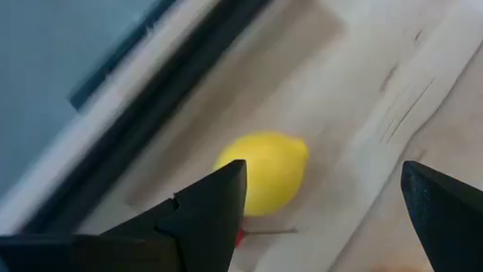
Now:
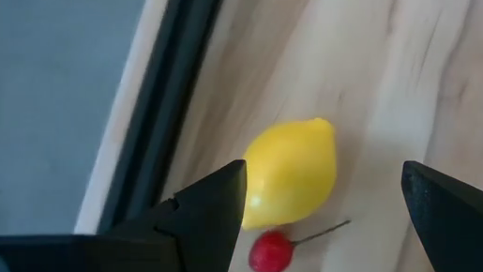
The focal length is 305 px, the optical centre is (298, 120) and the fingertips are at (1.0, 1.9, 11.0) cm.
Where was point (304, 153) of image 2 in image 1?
[279, 163]
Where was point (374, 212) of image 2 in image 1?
[319, 228]
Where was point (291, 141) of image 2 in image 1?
[273, 149]
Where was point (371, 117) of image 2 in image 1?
[342, 155]
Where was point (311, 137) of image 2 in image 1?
[289, 152]
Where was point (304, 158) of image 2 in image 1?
[277, 167]
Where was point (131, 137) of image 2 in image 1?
[136, 104]
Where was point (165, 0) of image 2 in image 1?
out of view
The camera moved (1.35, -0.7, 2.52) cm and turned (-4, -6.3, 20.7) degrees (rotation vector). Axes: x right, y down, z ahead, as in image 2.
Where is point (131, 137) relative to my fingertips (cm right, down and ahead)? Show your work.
In image 1: (136, 104)
Lens distortion: small
Corrected for the turn = (136, 104) rotated by (4, 6.3, -20.7) degrees = (177, 134)
Shift in x = 177 - 131 = 46 px
Pixels from centre = 177 - 298 = -121 px
Depth = (focal length × move right - pixels from centre × move ahead) / shift = (305 × 1.35 - (-121) × 2.52) / 46 = (411.75 - (-304.92)) / 46 = 716.67 / 46 = 15.6 cm
Right of the camera = (x - centre x) × depth / focal length = (131 - 298) × 15.6 / 305 = -8.5 cm
Down from the camera = (y - centre y) × depth / focal length = (137 - 120) × 15.6 / 305 = 0.9 cm
Offset = (right, down, depth) - fingertips = (-8.5, 0.9, 15.6) - (1.0, 1.9, 11.0) = (-9.5, -1.0, 4.6) cm
Would closing now pinch that exact spot? no
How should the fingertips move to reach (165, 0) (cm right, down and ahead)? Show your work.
In image 1: out of view, so can't triangulate
Depth by eye ≈ 15.6 cm
Right of the camera = (x - centre x) × depth / focal length = (165 - 298) × 15.6 / 305 = -6.8 cm
Down from the camera = (y - centre y) × depth / focal length = (0 - 120) × 15.6 / 305 = -6.1 cm
Offset = (right, down, depth) - fingertips = (-6.8, -6.1, 15.6) - (1.0, 1.9, 11.0) = (-7.8, -8.0, 4.6) cm
Would closing now pinch that exact spot? no
